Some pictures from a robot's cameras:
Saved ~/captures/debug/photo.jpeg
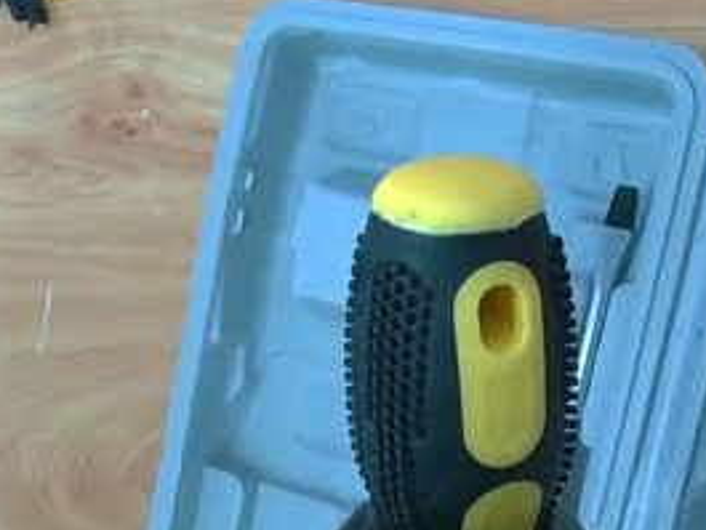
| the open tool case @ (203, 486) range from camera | 0.27 m |
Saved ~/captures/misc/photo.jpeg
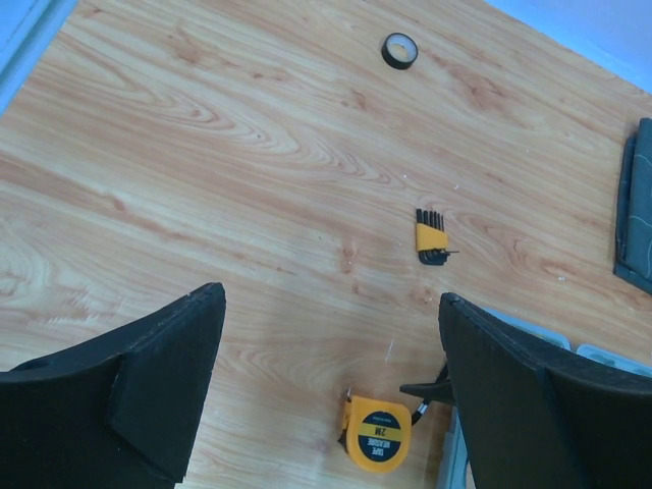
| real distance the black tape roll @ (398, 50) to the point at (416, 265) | 0.26 m |
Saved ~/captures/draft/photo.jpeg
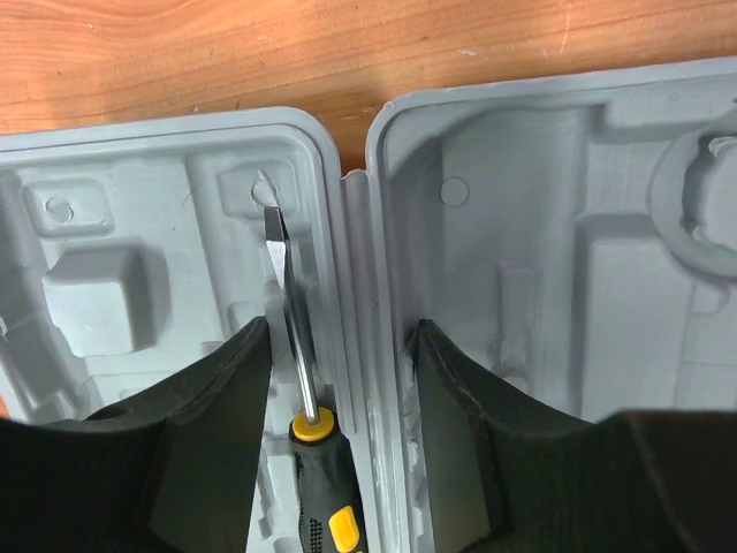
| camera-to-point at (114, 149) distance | 0.12 m |
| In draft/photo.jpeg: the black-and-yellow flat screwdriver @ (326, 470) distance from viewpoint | 0.15 m |
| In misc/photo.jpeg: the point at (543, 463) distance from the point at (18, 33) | 0.48 m |
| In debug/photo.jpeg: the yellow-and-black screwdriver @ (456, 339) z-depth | 0.10 m |
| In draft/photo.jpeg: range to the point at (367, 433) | 0.15 m |
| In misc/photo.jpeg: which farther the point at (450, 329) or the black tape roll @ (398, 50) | the black tape roll @ (398, 50) |
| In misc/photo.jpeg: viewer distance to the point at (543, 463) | 0.07 m |
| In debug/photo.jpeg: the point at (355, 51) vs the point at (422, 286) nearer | the point at (422, 286) |
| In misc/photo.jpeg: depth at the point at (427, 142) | 0.45 m |
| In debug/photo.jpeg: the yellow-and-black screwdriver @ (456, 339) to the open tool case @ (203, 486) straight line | 0.18 m |
